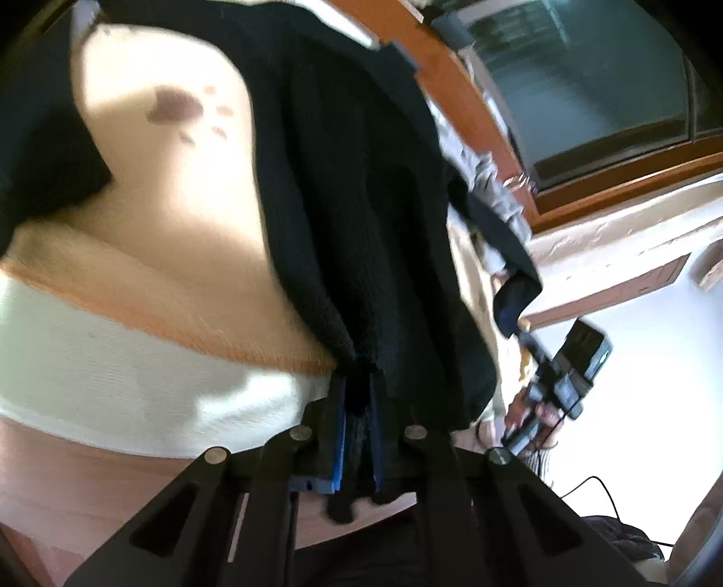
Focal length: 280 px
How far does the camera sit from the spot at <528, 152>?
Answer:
around 67.7 cm
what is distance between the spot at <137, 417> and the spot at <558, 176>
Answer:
around 123.3 cm
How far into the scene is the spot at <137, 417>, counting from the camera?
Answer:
around 7.1 cm
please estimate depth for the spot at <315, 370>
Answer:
around 14.1 cm
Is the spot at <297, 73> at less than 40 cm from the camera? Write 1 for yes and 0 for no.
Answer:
1
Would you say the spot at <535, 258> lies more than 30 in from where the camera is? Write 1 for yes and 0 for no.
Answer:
1
